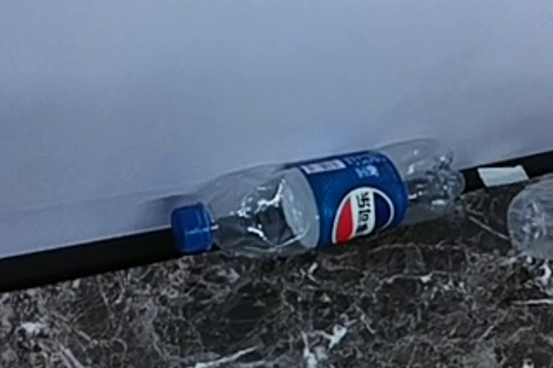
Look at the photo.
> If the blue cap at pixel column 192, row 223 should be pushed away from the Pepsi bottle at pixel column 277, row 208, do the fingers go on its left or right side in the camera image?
right
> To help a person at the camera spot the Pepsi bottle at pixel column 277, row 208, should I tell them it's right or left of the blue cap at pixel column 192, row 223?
right
